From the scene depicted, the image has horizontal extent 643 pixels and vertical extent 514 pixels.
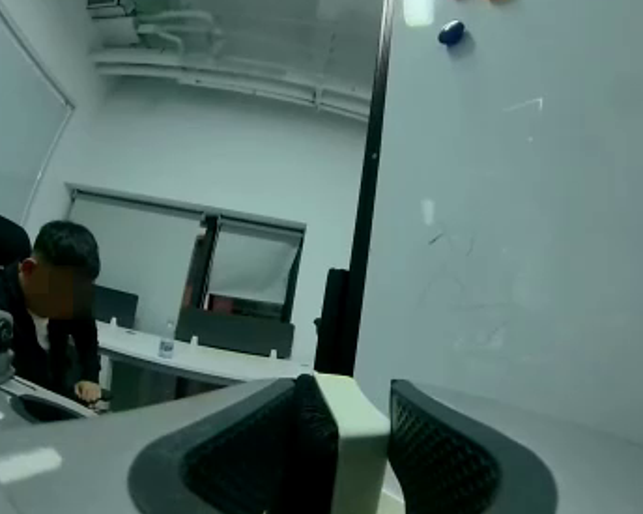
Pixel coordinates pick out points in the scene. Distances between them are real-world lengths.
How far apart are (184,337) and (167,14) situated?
256.0 cm

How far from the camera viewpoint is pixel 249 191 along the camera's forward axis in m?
2.167

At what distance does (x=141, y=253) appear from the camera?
81.36 inches

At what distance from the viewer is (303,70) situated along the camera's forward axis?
200.1cm

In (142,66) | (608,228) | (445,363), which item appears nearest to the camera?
(608,228)

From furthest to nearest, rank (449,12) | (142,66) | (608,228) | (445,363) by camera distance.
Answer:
(142,66)
(449,12)
(445,363)
(608,228)

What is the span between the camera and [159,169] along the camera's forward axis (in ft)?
6.932

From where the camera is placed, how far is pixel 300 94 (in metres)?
2.063

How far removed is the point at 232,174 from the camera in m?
2.168

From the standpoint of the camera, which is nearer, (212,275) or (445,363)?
(445,363)

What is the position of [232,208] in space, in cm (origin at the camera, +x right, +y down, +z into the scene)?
(-69.0, -37.2, 213.8)

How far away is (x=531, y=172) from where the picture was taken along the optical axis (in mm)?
143

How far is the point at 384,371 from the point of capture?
202 millimetres

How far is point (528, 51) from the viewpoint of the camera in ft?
0.504

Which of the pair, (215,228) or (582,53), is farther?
(215,228)

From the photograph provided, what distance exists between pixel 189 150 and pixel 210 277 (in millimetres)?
1056

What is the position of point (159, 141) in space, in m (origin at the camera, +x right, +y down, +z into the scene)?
(-1.377, -0.961, 2.136)

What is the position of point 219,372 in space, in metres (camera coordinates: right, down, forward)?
(-0.514, 0.578, 1.336)

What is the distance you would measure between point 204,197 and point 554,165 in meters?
2.292

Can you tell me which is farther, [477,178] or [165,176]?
[165,176]

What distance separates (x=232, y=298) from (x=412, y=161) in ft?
7.323

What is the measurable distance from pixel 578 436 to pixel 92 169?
9.849 ft

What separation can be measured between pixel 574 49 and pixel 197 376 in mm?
1605
